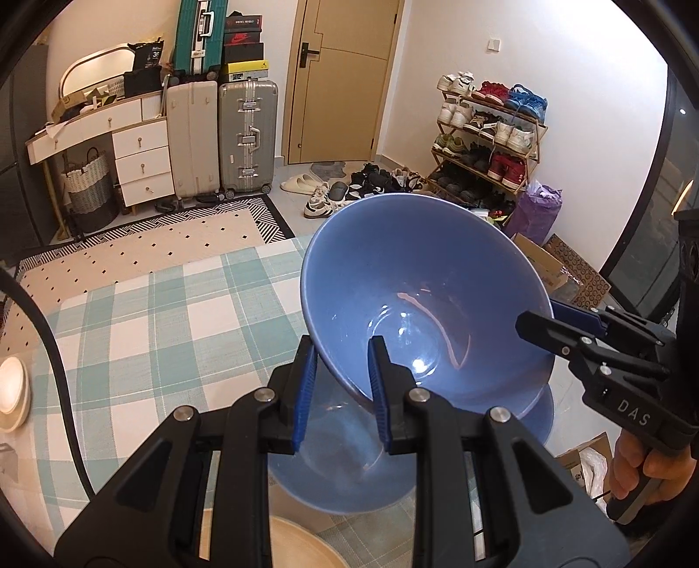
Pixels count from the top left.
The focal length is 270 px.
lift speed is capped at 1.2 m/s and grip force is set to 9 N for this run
Q: distance the big blue bowl at [428, 306] and the checked tabletop at [153, 328]
I need it in millimetres.
A: That's roughly 507 mm.
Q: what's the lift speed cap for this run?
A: 1.2 m/s
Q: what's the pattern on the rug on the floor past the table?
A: small dark dots with a black and white border
Q: Depth reading at the surface at [281, 192] (millimetres)?
A: Somewhere near 2143 mm.
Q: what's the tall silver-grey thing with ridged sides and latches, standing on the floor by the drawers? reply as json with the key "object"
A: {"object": "suitcase"}
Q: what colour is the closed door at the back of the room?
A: tan
Q: Need the camera-distance difference: the surface at [149, 104] minus the surface at [437, 402]. I need it in millimetres.
A: 1146 mm.
Q: Which of the two, the checked tabletop at [153, 328] or the big blue bowl at [428, 306], is further from the camera?
A: My answer is the checked tabletop.
